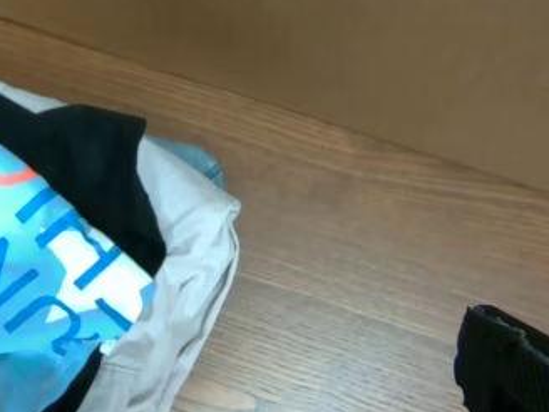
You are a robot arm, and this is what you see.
Prompt: Robot, how far are your fingertips from the black garment at (x=76, y=141)? Answer in centimeters. Answer in JSON.
Response: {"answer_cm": 31.0}

